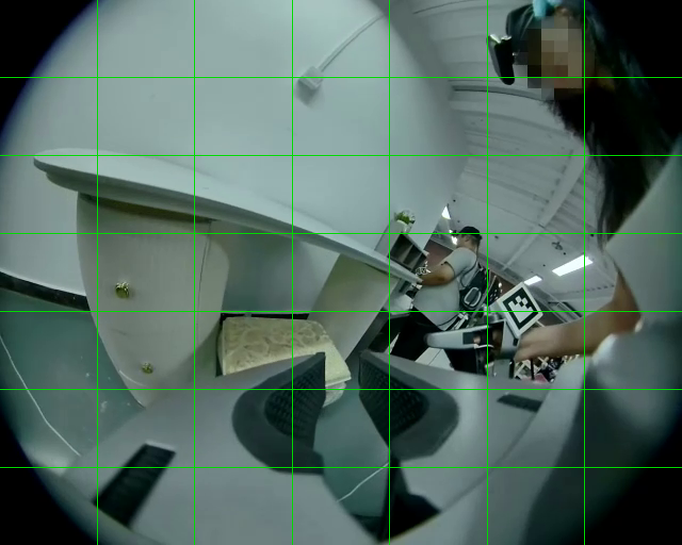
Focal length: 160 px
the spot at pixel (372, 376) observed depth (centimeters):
9
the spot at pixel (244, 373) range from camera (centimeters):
7
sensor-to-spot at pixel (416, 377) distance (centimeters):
6
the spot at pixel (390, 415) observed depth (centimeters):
7
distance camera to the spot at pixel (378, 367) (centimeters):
8
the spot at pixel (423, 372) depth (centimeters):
7
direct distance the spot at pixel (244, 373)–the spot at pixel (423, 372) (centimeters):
9
